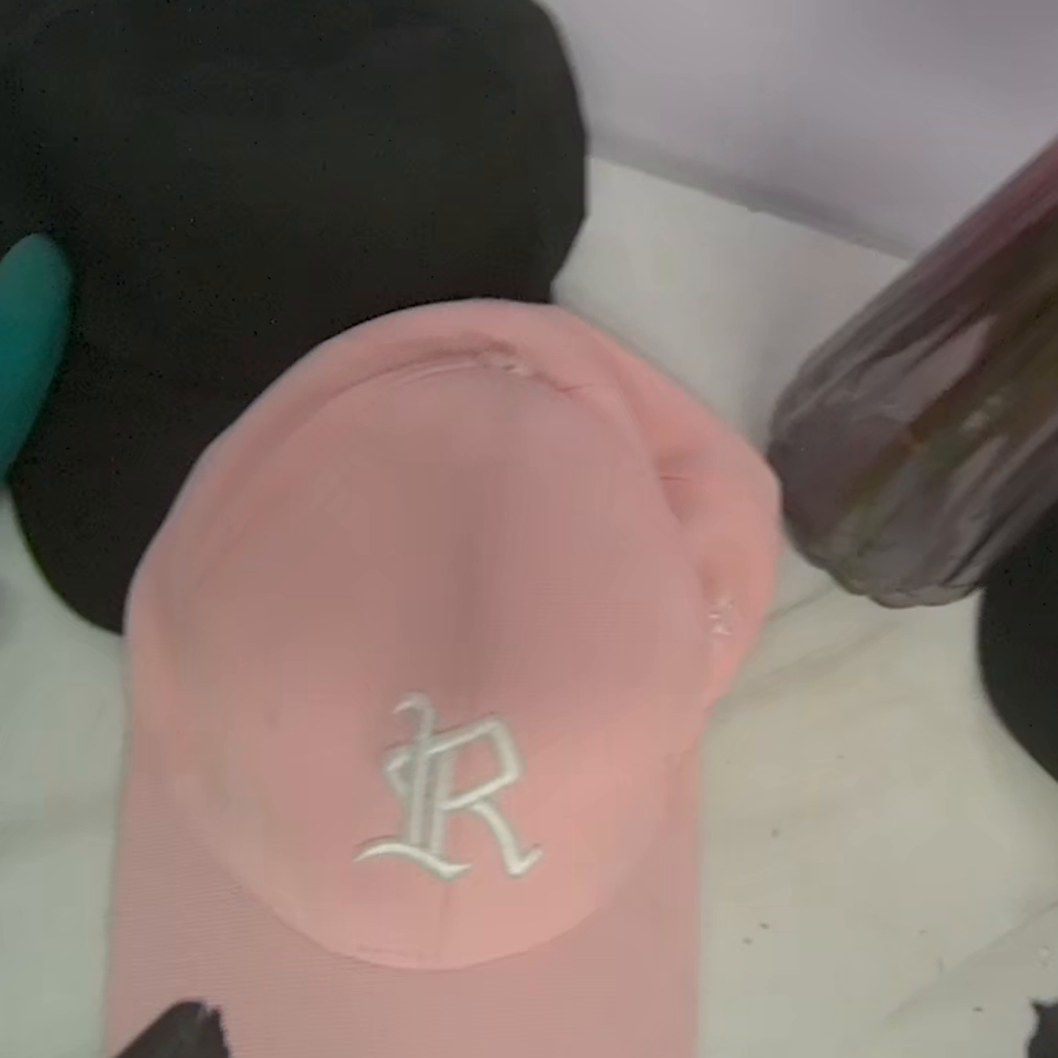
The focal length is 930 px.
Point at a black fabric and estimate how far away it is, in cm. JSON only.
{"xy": [269, 111], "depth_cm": 26.2}
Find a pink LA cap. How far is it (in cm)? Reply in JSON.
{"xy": [454, 587], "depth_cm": 22.7}
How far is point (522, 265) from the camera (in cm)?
31.5
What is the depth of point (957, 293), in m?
0.267
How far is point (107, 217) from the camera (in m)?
0.265
